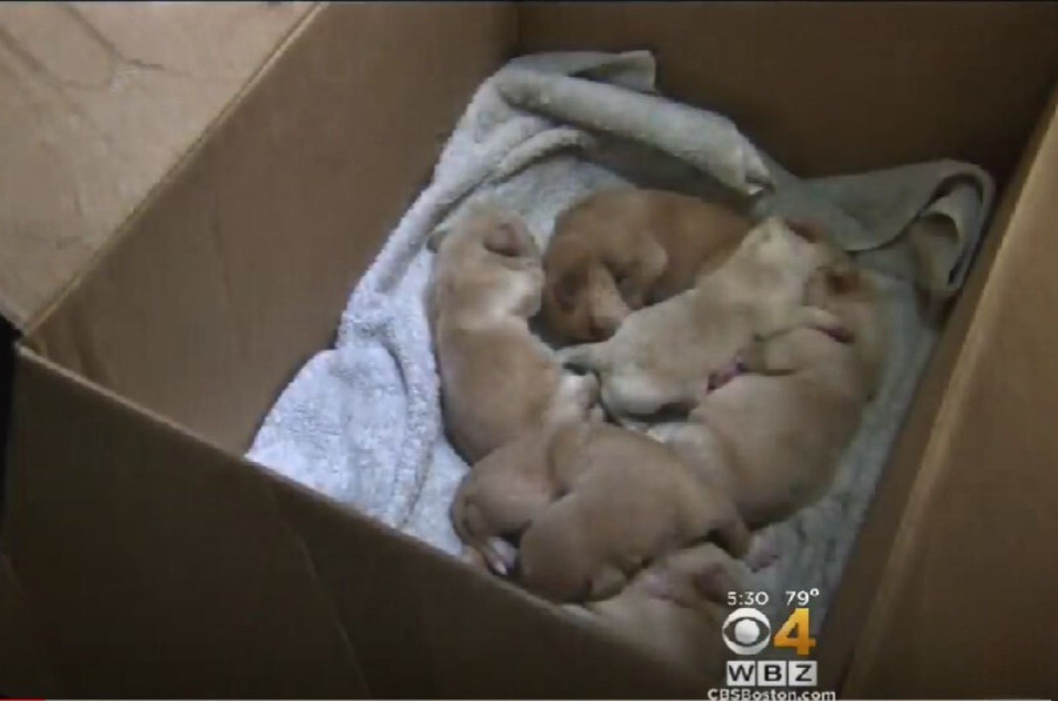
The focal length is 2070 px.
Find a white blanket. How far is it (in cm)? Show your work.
Location: (545, 174)
Edges: (270, 412), (989, 195)
Size in the image = sqrt((989 - 270)^2 + (412 - 195)^2) = 751 px
Physical size ≈ 47.6 cm
Distance from the camera = focal length * physical size / size in the image = 2070 * 47.6 / 751 = 131.2 cm
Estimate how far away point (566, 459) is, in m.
1.149
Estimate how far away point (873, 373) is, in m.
1.248
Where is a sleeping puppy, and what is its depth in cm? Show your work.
Location: (587, 508)
Edges: (452, 510), (733, 506)
Size in the image = sqrt((733 - 452)^2 + (510 - 506)^2) = 281 px
Physical size ≈ 15.4 cm
Distance from the camera = focal length * physical size / size in the image = 2070 * 15.4 / 281 = 113.4 cm
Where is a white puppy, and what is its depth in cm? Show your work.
Location: (707, 323)
Edges: (603, 391), (828, 245)
Size in the image = sqrt((828 - 603)^2 + (391 - 245)^2) = 268 px
Physical size ≈ 16.1 cm
Distance from the camera = focal length * physical size / size in the image = 2070 * 16.1 / 268 = 124.4 cm
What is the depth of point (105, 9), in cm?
113.5
